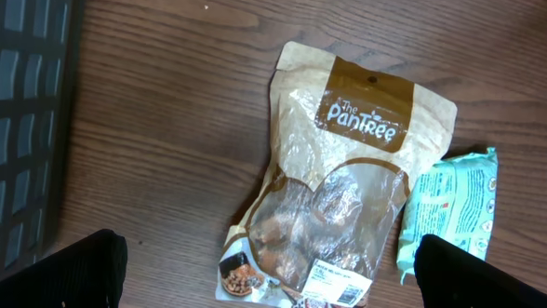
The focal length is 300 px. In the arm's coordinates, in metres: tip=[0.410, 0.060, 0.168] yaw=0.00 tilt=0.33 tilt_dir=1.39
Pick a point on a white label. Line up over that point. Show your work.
White label: pixel (337, 286)
Spot straight below the gripper: (254, 153)
Offset right in the picture ≈ 0.068 m
Offset up in the picture ≈ -0.105 m
Picture right, in the arm's axes = (cos(yaw), sin(yaw)) = (cos(0.00), sin(0.00)) = (1.000, 0.000)
Picture up, in the arm's axes = (-sin(yaw), cos(yaw)) = (0.000, 1.000)
Move = offset right * picture right + offset up * picture up = 0.068 * (1.000, 0.000) + (-0.105) * (0.000, 1.000) = (0.068, -0.105) m
Goal = tip + move = (0.410, 0.060) + (0.068, -0.105) = (0.478, -0.045) m
Distance to move = sqrt(0.068^2 + (-0.105)^2) = 0.125 m
Already lined up (within 0.02 m)? 0.125 >= 0.02, so no
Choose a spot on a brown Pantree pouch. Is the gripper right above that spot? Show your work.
Brown Pantree pouch: pixel (362, 126)
Spot straight below the gripper: (254, 153)
Offset right in the picture ≈ 0.083 m
Offset up in the picture ≈ 0.028 m
Picture right, in the arm's axes = (cos(yaw), sin(yaw)) = (cos(0.00), sin(0.00)) = (1.000, 0.000)
Picture up, in the arm's axes = (-sin(yaw), cos(yaw)) = (0.000, 1.000)
Move = offset right * picture right + offset up * picture up = 0.083 * (1.000, 0.000) + 0.028 * (0.000, 1.000) = (0.083, 0.028) m
Goal = tip + move = (0.410, 0.060) + (0.083, 0.028) = (0.493, 0.088) m
Distance to move = sqrt(0.083^2 + 0.028^2) = 0.088 m
Lined up (within 0.02 m)? 0.088 >= 0.02, so no
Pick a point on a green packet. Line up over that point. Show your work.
Green packet: pixel (450, 204)
Spot straight below the gripper: (254, 153)
Offset right in the picture ≈ 0.166 m
Offset up in the picture ≈ -0.039 m
Picture right, in the arm's axes = (cos(yaw), sin(yaw)) = (cos(0.00), sin(0.00)) = (1.000, 0.000)
Picture up, in the arm's axes = (-sin(yaw), cos(yaw)) = (0.000, 1.000)
Move = offset right * picture right + offset up * picture up = 0.166 * (1.000, 0.000) + (-0.039) * (0.000, 1.000) = (0.166, -0.039) m
Goal = tip + move = (0.410, 0.060) + (0.166, -0.039) = (0.576, 0.021) m
Distance to move = sqrt(0.166^2 + (-0.039)^2) = 0.171 m
Already lined up (within 0.02 m)? 0.171 >= 0.02, so no
